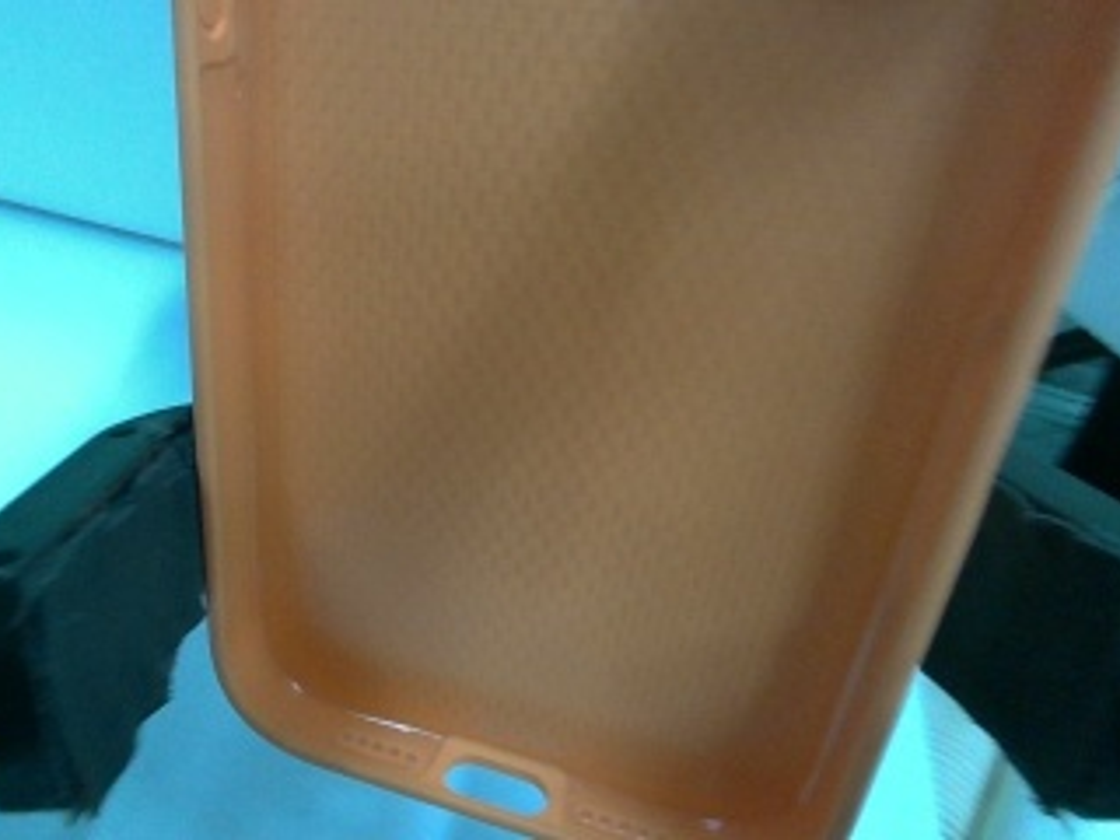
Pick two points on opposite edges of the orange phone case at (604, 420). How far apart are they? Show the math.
Actual size ~ 7.7 cm
Edges: (201, 420), (1009, 420)
Size in pixels = 1009 - 201 = 808 px
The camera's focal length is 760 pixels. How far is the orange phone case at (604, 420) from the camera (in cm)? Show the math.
Depth = focal length * actual size / size in pixels = 760 * 7.7 / 808 = 7.2 cm
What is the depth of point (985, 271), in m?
0.06
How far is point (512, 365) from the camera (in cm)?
7.9
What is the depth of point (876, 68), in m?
0.06
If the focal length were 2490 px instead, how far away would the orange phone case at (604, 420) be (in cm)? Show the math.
Depth = focal length * actual size / size in pixels = 2490 * 7.7 / 808 = 23.7 cm
